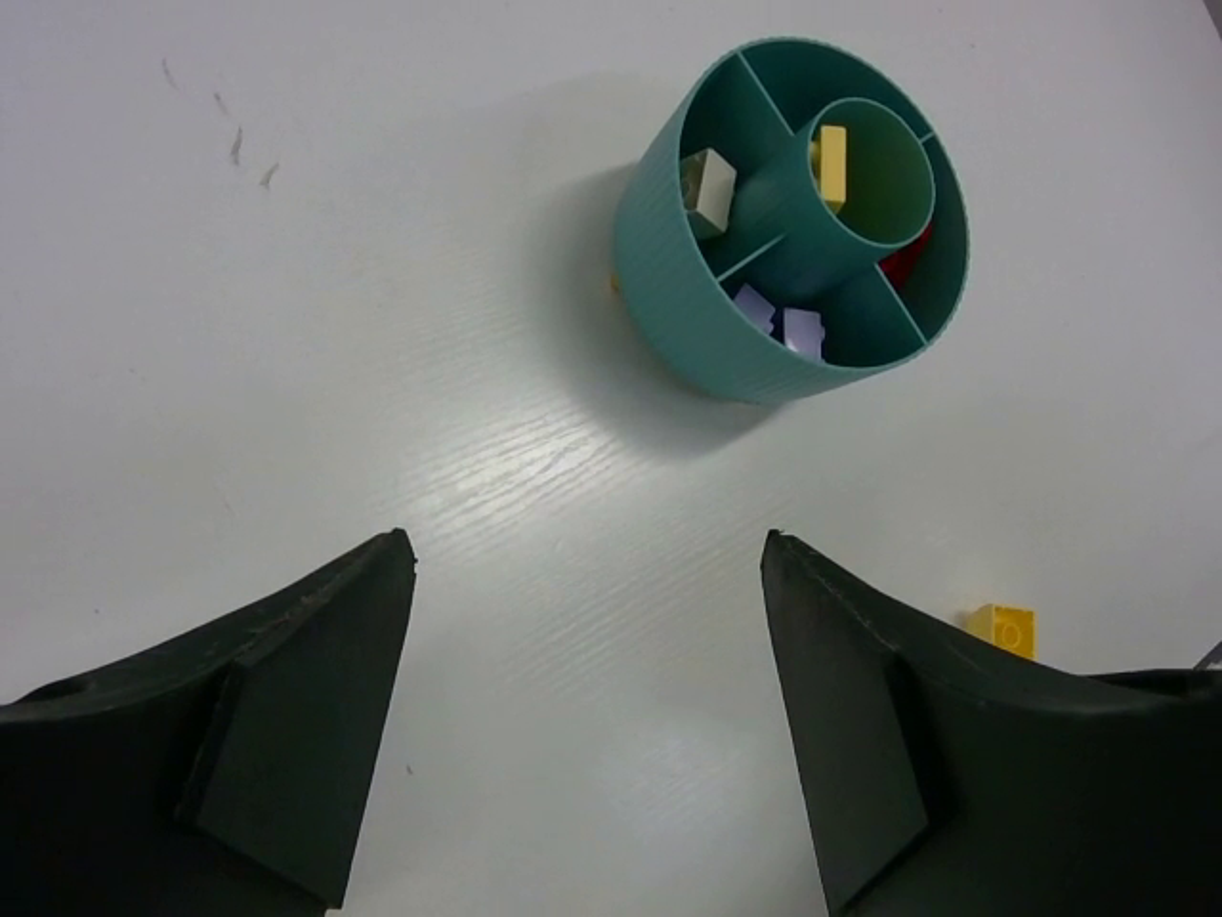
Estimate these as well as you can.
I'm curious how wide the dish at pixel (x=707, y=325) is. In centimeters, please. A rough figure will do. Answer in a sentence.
The real-world width of the dish at pixel (x=707, y=325) is close to 15 cm.
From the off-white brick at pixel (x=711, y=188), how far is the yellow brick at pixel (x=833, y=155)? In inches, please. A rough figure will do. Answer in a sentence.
A string stretched from the off-white brick at pixel (x=711, y=188) to the yellow brick at pixel (x=833, y=155) would measure 2 in.
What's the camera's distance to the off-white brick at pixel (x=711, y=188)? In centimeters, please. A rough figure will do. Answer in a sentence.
The off-white brick at pixel (x=711, y=188) lies at roughly 32 cm from the camera.
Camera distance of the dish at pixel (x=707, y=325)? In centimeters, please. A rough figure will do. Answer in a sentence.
The z-distance from the camera to the dish at pixel (x=707, y=325) is 31 cm.
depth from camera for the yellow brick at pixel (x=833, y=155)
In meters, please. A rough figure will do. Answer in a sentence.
Looking through the camera, the yellow brick at pixel (x=833, y=155) is about 0.28 m away.
